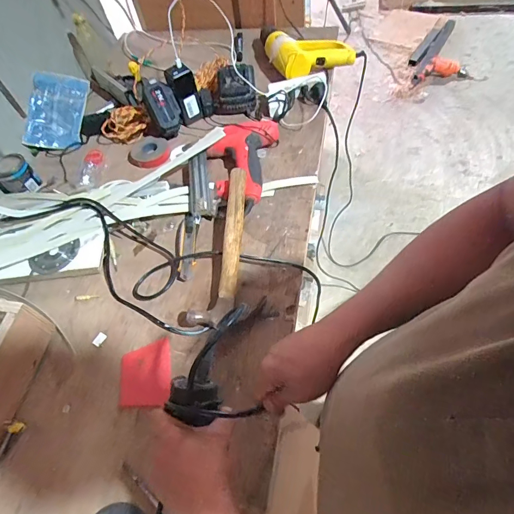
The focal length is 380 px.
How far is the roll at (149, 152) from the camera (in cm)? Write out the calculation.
Edge pixels: (128, 153), (170, 153)
True size parallel to the image plane ≈ 10.0 cm
Size in the image = 170 − 128 = 42 px
Distance from the camera = focal length × true size / size in the image = 380 × 10.0 / 42 = 90.5 cm
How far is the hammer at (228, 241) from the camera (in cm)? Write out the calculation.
Edge pixels: (244, 169), (186, 327)
True size parallel to the image plane ≈ 30.9 cm
Size in the image = √((244 − 186)² + (327 − 169)²) = 168 px
Distance from the camera = focal length × true size / size in the image = 380 × 30.9 / 168 = 69.9 cm
